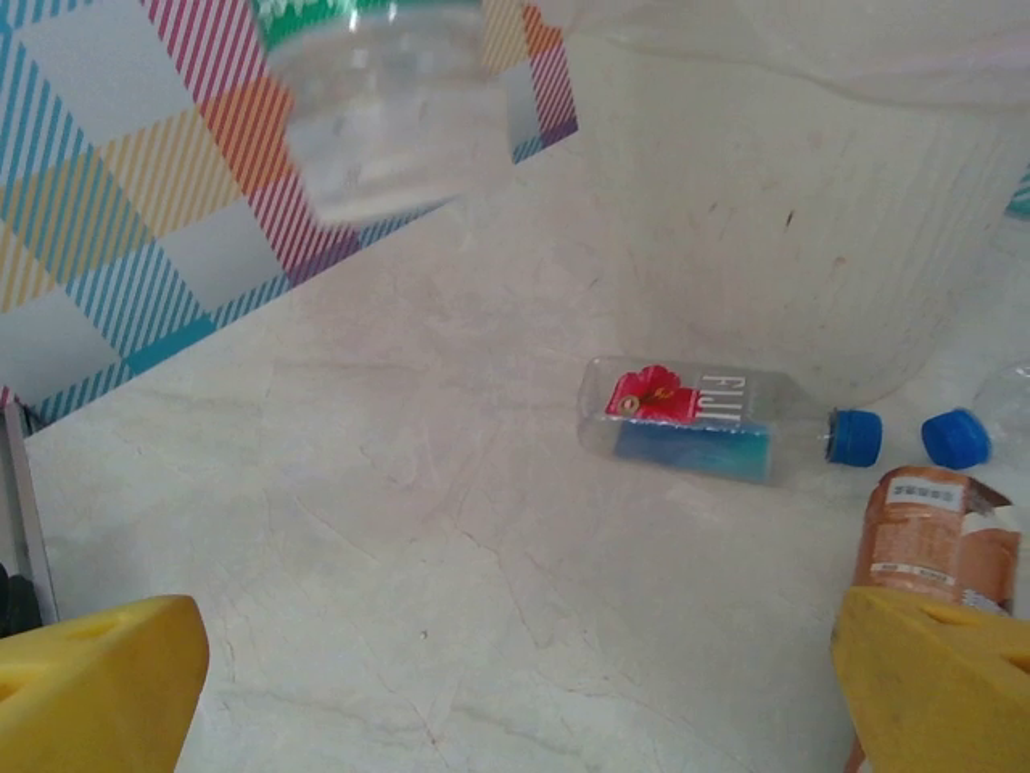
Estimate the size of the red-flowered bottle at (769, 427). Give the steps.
Real size ≈ 16.0 cm
Opposite edges: (580, 403), (881, 442)
Apparent size = √((881 − 580)² + (442 − 403)²) = 304 px
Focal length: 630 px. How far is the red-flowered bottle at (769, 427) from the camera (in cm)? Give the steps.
Depth = focal length × real size / apparent size = 630 × 16.0 / 304 = 33.2 cm
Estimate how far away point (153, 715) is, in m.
0.081
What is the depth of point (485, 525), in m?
0.381
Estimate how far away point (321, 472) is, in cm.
43.5
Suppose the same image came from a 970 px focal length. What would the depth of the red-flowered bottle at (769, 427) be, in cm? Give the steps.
Depth = focal length × real size / apparent size = 970 × 16.0 / 304 = 51.1 cm
